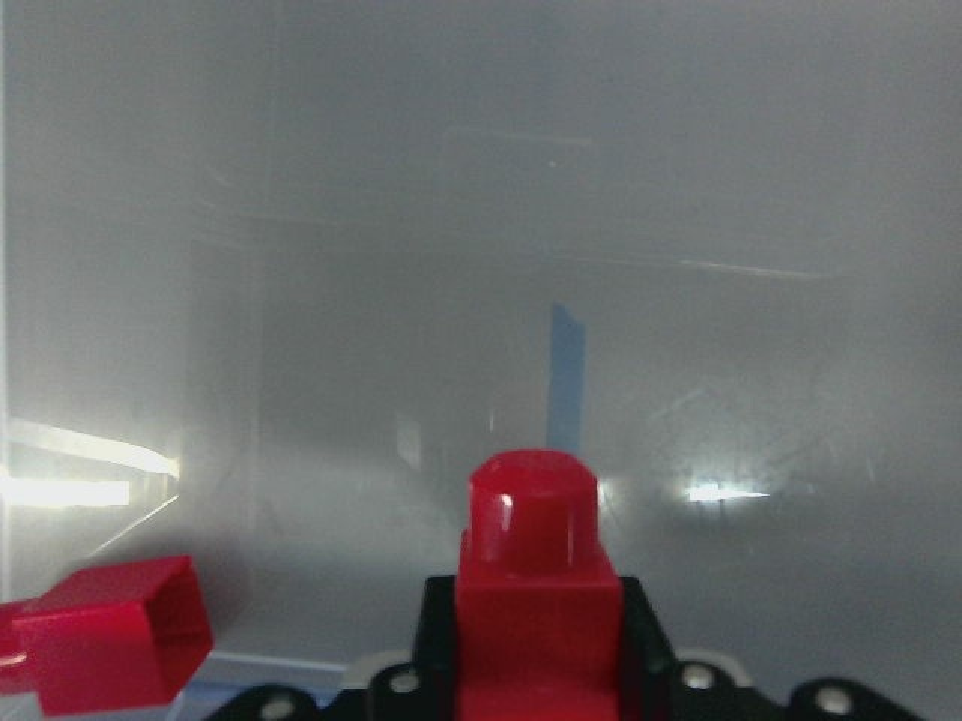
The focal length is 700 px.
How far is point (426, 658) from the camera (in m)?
0.121
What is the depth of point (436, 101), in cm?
19.5
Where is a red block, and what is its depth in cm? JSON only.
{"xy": [538, 601], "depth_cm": 13.5}
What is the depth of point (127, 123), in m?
0.199
